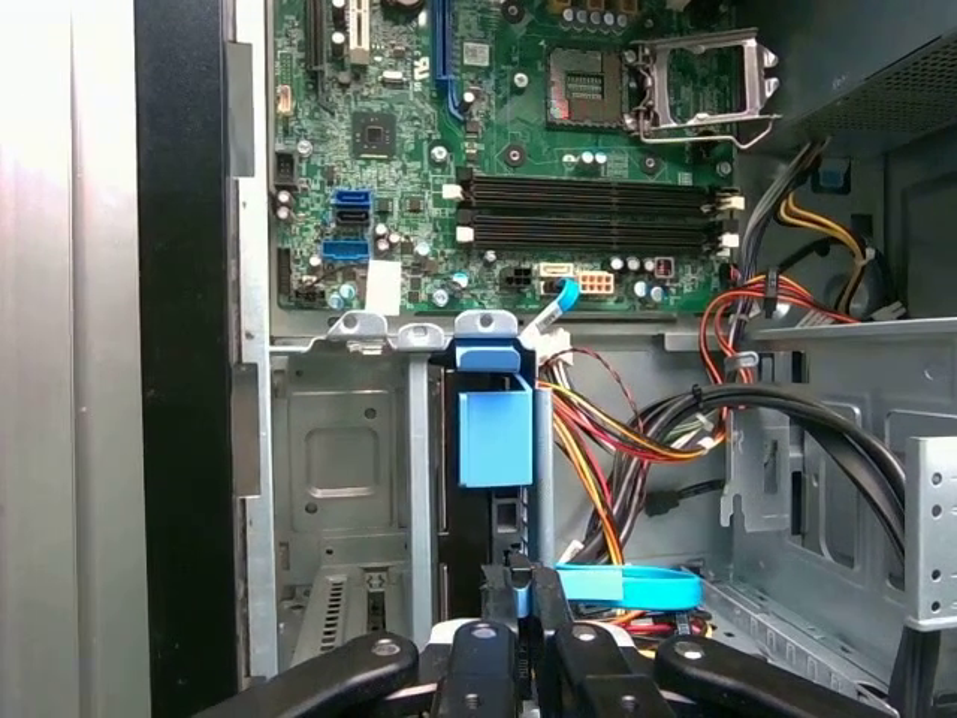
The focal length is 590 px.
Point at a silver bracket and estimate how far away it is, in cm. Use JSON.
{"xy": [652, 123], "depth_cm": 31.1}
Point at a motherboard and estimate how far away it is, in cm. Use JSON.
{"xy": [464, 165], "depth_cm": 30.0}
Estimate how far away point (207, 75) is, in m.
0.133
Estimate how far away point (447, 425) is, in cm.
16.3
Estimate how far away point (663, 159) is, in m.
0.318
